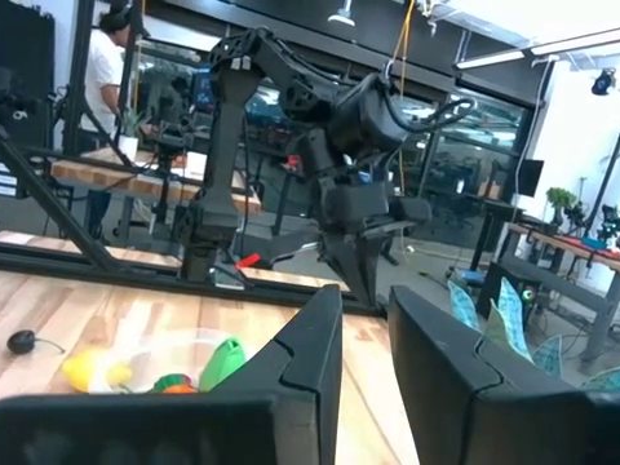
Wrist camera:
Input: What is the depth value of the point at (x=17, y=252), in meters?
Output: 0.702
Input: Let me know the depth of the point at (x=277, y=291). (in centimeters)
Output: 80.5
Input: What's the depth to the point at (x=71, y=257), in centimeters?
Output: 72.7
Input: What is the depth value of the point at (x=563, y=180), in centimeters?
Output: 418.8
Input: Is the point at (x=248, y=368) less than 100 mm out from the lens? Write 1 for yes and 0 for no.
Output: 1
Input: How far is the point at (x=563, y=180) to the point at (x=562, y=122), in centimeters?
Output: 70.8
